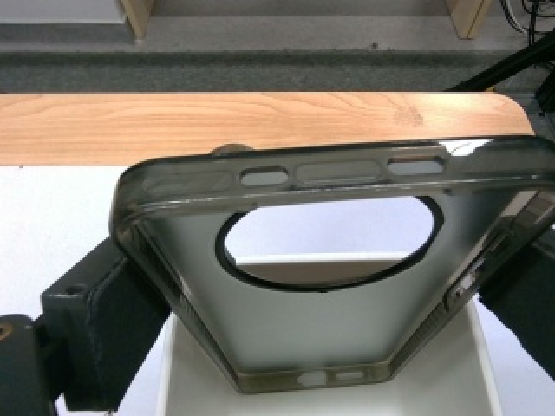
Q: From where this photo was taken, how far away is the smoky translucent phone case @ [337, 260] (meters)?
A: 0.114 m
Q: From where this photo was taken, how far away is the surface at [252, 203] (meters)?
A: 0.055 m
Q: In this photo, does the surface at [469, 117] lie less than 0.44 m from the point the shot was taken from? Write 1 for yes and 0 for no.
A: 1
